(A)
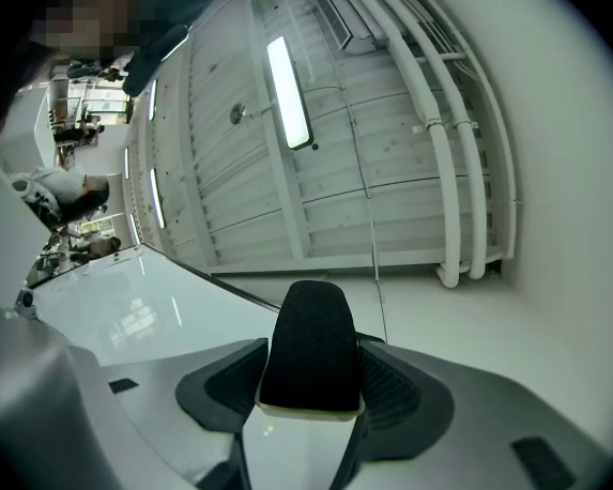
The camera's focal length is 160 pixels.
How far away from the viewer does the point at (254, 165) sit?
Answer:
It's about 1.73 metres away.
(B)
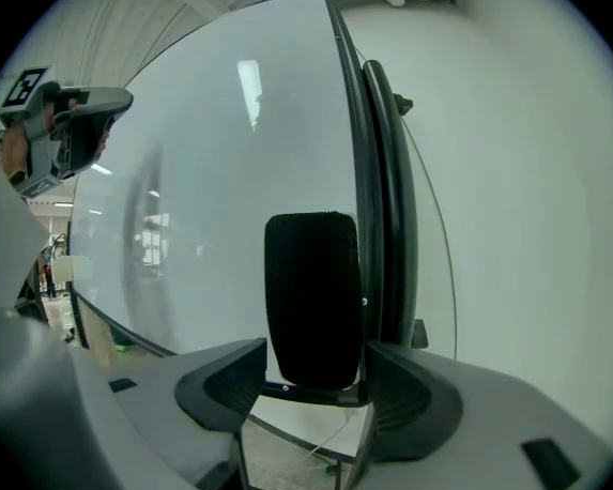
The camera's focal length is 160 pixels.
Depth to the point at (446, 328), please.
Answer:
About 0.28 metres.
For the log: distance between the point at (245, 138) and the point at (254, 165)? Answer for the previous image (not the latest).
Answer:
My estimate is 0.38 metres.
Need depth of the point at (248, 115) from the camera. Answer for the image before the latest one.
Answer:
1.28 metres.
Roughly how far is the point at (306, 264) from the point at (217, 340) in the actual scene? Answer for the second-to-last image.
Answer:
That's roughly 1.26 metres.
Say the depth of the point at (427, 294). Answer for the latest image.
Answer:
About 0.31 metres from the camera.
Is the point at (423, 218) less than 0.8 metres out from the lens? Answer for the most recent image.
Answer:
Yes
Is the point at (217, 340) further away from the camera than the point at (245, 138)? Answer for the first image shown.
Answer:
No
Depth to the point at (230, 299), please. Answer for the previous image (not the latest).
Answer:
Its depth is about 0.35 metres.
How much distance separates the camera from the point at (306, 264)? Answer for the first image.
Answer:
Looks like 1.49 metres.
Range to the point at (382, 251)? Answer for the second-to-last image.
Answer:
Maybe 1.20 metres.
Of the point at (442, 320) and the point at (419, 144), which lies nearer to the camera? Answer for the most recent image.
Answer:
Closer: the point at (442, 320)
